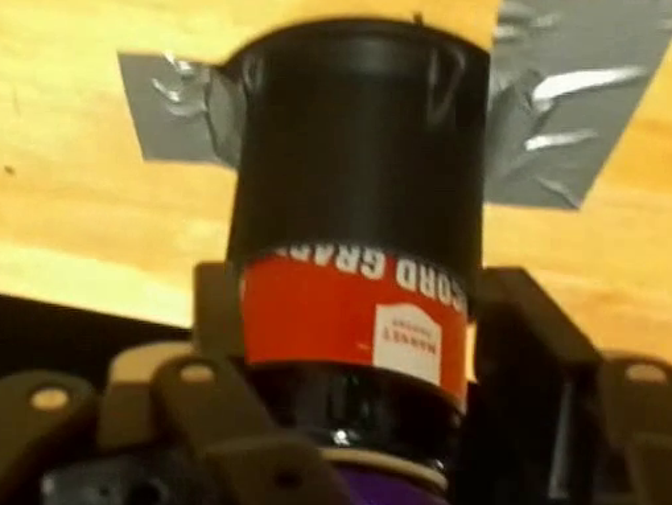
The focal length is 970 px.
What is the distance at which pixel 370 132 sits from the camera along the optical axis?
0.936 feet

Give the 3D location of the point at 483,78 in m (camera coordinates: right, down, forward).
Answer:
(0.045, -0.054, 0.306)

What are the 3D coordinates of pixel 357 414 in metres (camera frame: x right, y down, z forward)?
(0.005, 0.042, 0.258)

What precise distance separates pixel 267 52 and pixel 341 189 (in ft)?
0.179

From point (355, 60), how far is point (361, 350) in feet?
0.289

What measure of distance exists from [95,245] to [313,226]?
0.217m

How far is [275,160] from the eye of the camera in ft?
0.945

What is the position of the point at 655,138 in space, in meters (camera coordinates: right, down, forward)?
(0.103, -0.038, 0.336)

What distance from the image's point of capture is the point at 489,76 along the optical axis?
12.06 inches

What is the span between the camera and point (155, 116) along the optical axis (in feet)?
1.139

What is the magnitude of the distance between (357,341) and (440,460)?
39 mm

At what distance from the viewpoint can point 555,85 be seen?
0.311m

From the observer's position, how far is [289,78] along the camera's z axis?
0.964ft

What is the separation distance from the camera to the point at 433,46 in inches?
11.53

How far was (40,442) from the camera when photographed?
104 millimetres

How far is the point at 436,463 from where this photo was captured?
0.878ft
